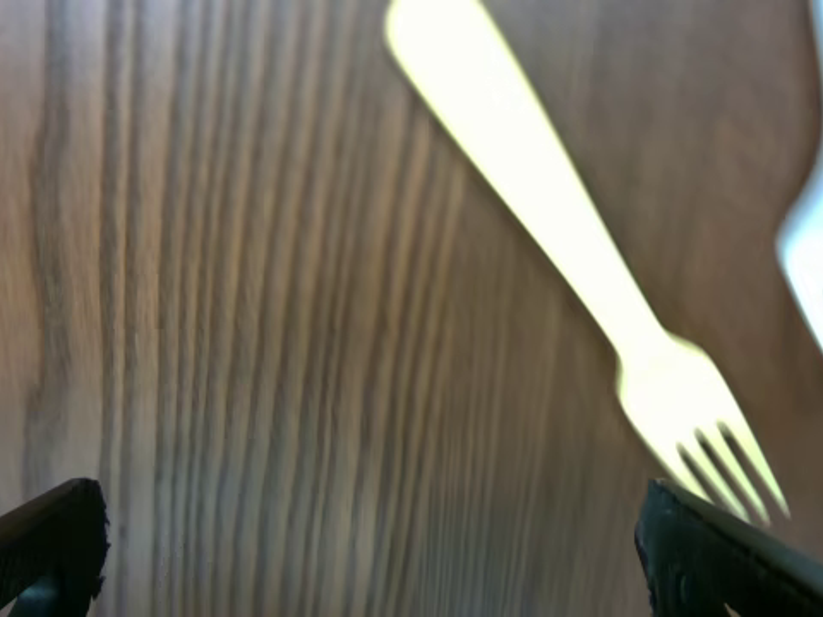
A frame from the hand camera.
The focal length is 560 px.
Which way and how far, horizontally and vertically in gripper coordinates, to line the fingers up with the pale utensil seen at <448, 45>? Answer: 0.018 meters to the right / 0.071 meters up
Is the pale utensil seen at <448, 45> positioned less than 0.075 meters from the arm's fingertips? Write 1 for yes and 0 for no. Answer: 0
